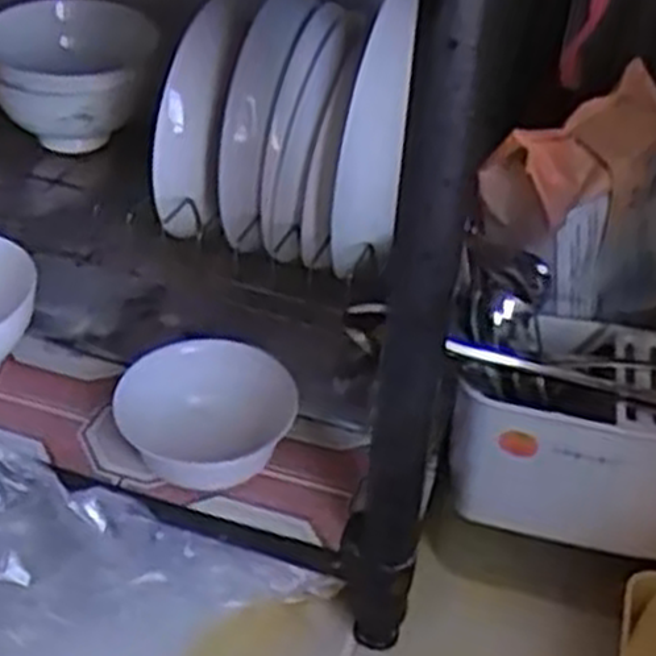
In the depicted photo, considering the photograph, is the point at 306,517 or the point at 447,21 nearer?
the point at 447,21

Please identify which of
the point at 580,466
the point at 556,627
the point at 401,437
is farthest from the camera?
the point at 556,627

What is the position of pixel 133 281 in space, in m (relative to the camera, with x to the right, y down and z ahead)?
(-0.144, -0.035, 0.774)

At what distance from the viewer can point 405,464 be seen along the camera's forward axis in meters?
0.541

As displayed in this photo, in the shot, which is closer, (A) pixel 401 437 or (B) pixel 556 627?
(A) pixel 401 437

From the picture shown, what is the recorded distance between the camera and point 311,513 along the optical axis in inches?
24.56

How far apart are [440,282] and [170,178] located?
0.300 metres

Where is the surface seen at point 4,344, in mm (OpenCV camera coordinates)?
(-213, 11, 689)

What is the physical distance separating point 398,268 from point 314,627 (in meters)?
0.285

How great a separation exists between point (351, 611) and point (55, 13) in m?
0.510

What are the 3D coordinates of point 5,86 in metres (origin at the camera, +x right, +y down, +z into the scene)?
(-0.238, -0.179, 0.765)

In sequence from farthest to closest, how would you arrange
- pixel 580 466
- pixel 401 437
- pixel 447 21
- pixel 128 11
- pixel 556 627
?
pixel 128 11 → pixel 556 627 → pixel 580 466 → pixel 401 437 → pixel 447 21

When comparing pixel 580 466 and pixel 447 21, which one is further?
pixel 580 466

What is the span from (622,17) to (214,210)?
0.949ft

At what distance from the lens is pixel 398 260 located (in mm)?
466

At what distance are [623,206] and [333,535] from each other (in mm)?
261

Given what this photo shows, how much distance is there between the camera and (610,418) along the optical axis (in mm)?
584

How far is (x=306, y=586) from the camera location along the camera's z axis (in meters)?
0.655

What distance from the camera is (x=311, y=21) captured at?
2.182ft

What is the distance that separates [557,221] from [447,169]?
0.616 feet

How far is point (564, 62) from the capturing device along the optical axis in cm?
74.3

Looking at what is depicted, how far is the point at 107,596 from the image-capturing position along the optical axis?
573mm

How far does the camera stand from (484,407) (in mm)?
593
